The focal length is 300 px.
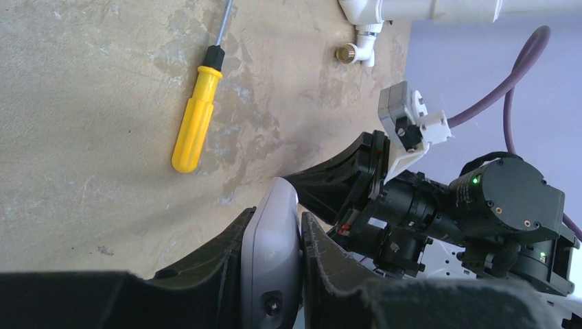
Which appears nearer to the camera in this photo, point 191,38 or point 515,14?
point 191,38

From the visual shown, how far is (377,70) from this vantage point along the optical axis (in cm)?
53.8

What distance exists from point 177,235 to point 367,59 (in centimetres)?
37.0

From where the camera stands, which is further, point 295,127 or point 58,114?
point 295,127

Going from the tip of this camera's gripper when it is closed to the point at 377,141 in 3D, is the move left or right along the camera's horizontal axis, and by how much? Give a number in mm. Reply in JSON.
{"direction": "right", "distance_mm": 85}

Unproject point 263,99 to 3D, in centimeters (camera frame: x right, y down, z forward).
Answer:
(-3.2, -6.8, 29.9)

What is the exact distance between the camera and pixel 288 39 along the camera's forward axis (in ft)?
1.018

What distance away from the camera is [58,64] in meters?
0.156

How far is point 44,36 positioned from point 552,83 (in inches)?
30.59

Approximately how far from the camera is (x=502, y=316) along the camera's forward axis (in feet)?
0.100

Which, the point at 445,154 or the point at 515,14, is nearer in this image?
the point at 515,14

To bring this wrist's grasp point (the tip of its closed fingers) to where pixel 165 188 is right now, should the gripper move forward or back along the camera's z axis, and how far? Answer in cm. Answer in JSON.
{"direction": "forward", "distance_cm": 7.8}

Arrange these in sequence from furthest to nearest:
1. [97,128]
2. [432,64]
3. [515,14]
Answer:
1. [432,64]
2. [515,14]
3. [97,128]

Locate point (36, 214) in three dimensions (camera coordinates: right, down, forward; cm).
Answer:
(-14.4, 2.6, 16.2)

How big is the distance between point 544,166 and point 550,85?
0.169m

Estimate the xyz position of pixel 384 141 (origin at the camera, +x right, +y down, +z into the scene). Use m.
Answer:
(0.087, -0.025, 0.288)

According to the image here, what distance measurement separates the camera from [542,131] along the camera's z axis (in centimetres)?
60.7

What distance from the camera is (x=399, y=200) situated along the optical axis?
0.918 ft

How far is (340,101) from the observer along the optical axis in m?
0.444

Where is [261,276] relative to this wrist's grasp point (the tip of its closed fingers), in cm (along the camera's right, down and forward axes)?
(-0.3, 1.0, -5.7)

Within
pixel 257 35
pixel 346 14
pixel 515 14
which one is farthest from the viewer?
pixel 346 14

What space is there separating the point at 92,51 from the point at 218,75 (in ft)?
0.265

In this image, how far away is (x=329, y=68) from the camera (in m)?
0.396

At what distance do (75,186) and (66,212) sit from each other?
0.053 feet

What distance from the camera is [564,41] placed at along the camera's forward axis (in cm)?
55.7

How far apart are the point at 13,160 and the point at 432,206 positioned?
12.08 inches

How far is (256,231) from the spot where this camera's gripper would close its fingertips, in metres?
0.049
